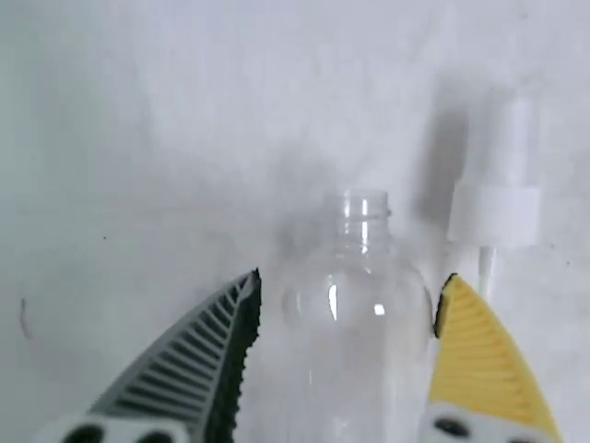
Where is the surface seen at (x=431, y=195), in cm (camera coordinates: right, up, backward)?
(4.3, 0.9, -13.3)

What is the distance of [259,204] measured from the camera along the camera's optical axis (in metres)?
0.139

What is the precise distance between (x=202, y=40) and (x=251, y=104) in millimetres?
25

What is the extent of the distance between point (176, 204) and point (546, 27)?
0.127 metres

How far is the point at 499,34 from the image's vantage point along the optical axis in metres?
0.124

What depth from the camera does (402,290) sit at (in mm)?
133

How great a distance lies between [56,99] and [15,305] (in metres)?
0.077

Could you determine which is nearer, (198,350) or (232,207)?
(198,350)

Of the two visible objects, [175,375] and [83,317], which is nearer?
[175,375]

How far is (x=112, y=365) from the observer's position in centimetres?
15.5

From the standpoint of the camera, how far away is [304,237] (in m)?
0.139

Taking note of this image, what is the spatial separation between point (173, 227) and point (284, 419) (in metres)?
0.079

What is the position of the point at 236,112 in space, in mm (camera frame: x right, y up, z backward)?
(-19, 36, -135)

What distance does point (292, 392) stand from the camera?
0.488ft

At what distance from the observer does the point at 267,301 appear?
14.4 centimetres

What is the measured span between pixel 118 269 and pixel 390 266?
0.095 m

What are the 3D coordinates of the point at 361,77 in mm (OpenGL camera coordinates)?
(21, 45, -130)

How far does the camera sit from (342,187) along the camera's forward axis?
135 mm

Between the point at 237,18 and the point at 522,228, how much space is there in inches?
4.33

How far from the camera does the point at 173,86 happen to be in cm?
13.6
